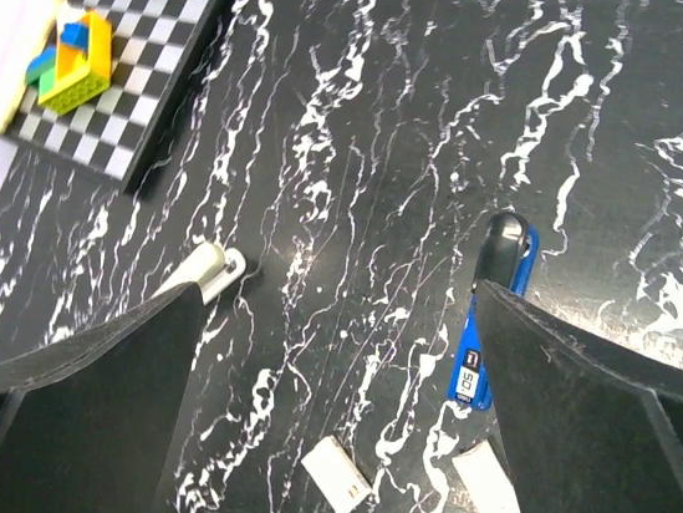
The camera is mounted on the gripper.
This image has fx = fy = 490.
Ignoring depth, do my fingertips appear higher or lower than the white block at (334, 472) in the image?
The fingertips are higher in the image.
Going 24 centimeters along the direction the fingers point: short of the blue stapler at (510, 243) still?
no
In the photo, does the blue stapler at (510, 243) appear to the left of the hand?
no
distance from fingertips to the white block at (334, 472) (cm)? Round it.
The fingertips are 30 centimeters from the white block at (334, 472).
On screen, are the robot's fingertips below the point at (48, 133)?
Yes.
